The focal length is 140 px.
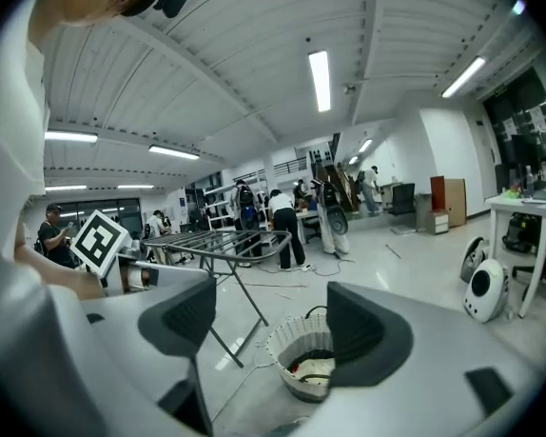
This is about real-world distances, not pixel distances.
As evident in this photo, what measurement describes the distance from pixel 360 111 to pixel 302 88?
5.841ft

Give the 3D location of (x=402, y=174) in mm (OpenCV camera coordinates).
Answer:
(3539, -1148, 3005)

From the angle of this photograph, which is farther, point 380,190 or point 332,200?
point 380,190

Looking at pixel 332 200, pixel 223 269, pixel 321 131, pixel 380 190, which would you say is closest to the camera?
pixel 332 200

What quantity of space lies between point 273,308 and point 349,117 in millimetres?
4127

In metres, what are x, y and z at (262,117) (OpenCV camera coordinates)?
(-0.223, -2.080, 2.560)

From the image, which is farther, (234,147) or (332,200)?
(234,147)

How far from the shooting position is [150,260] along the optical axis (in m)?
3.238

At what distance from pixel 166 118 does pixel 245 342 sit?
3.229 metres

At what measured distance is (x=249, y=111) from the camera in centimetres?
212.0

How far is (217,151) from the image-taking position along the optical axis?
372.2 centimetres

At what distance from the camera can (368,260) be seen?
1810 millimetres

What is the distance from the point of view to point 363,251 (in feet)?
6.950

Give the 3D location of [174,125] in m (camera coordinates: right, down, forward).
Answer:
(-1.842, -1.723, 2.045)

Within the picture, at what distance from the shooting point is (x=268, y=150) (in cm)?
378.1

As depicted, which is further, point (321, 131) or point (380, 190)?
point (380, 190)

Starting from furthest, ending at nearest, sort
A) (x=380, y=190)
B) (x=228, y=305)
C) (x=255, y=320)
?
(x=380, y=190), (x=228, y=305), (x=255, y=320)

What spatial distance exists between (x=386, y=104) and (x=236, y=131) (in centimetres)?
360.8

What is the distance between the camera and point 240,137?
10.564 ft

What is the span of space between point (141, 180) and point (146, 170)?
0.563 meters

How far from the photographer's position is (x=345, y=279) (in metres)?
1.547

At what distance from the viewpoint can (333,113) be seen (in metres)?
2.713

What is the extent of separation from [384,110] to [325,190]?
2.977m
